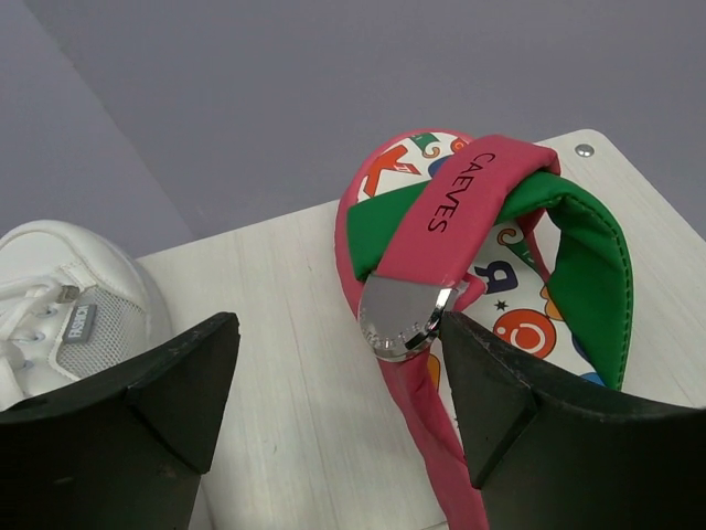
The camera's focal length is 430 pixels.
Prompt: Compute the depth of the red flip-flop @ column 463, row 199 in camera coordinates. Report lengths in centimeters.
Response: Approximately 17 cm.

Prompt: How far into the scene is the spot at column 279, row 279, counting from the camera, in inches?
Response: Maybe 10 in.

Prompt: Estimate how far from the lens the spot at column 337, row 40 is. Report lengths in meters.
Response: About 0.36 m from the camera.

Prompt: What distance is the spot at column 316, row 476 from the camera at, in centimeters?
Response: 20 cm.

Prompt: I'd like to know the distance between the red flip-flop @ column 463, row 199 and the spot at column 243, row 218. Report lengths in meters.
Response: ~0.49 m

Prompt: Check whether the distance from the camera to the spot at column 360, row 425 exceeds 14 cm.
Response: Yes

